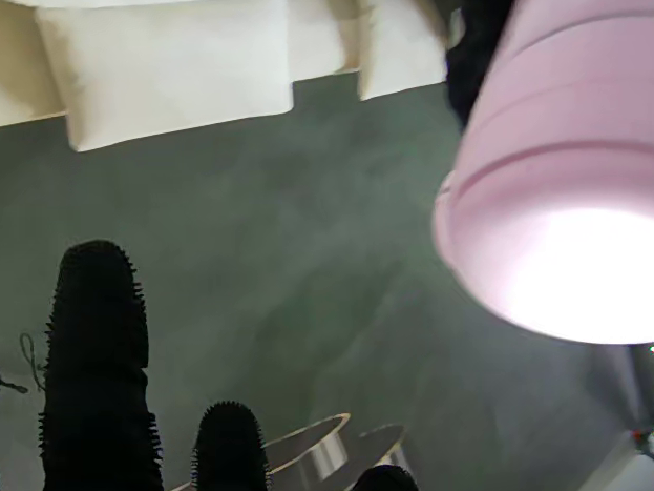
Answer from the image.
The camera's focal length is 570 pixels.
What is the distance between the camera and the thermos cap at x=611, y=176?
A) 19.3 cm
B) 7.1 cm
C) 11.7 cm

C

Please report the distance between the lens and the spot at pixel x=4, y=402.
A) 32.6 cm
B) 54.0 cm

B

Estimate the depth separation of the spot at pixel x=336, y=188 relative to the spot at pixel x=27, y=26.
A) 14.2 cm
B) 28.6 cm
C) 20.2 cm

B

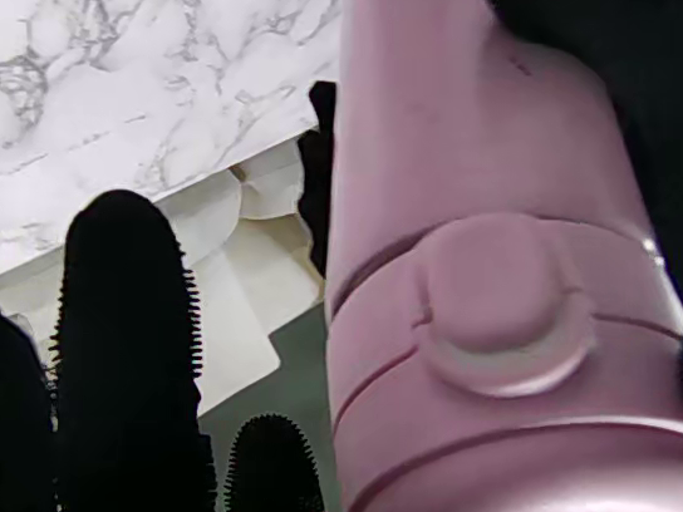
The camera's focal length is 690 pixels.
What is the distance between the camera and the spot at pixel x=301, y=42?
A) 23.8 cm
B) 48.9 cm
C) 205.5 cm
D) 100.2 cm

B

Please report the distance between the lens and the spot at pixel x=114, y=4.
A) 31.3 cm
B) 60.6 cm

A

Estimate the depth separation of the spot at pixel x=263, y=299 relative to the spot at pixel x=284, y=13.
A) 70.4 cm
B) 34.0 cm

B

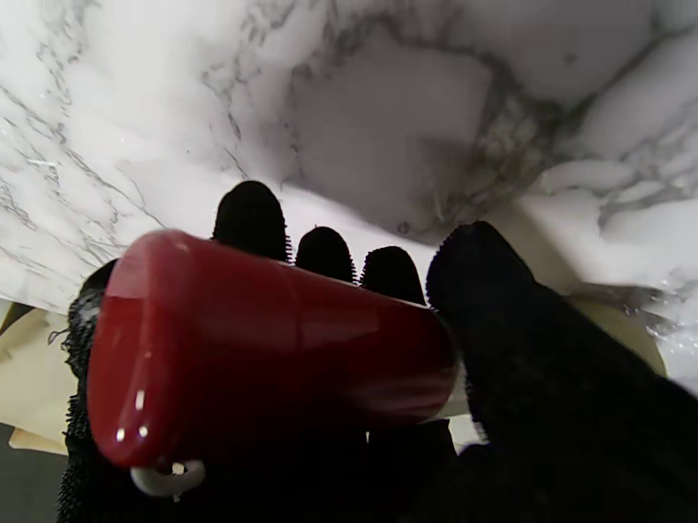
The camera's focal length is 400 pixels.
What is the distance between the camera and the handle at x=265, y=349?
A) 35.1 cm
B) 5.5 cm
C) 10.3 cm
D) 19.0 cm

B

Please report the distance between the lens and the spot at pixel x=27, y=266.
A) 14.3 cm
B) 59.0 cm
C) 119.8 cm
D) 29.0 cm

D

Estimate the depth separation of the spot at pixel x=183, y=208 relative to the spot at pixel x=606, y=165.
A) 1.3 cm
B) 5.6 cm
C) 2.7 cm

B

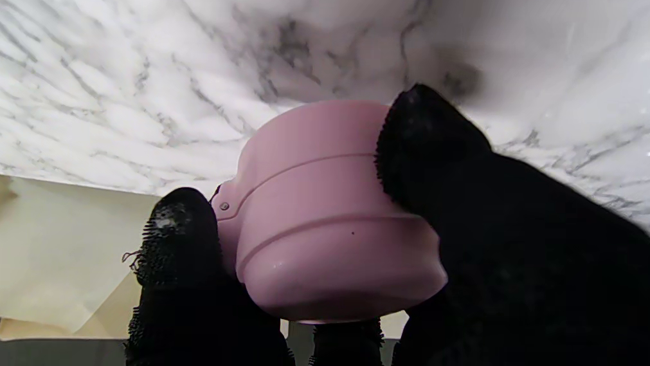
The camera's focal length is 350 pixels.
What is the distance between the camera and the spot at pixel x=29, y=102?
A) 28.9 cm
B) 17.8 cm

B

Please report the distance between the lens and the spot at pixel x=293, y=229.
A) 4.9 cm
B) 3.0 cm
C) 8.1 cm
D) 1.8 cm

C

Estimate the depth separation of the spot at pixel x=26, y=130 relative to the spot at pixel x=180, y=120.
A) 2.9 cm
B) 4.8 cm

A

